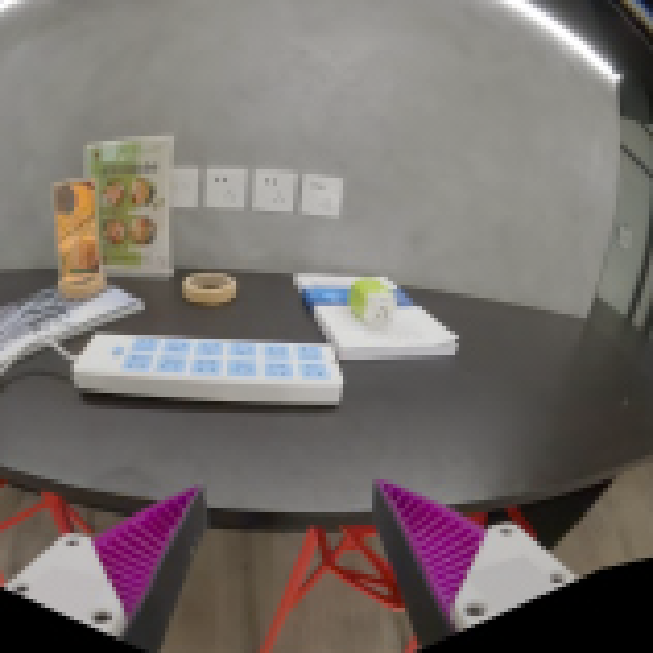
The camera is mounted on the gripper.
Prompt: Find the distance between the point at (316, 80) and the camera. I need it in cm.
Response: 63.3cm

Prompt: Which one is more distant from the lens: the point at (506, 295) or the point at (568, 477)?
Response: the point at (506, 295)

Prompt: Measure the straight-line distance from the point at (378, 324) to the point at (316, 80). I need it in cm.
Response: 52.5cm

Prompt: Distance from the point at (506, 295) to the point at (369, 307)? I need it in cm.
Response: 55.9cm

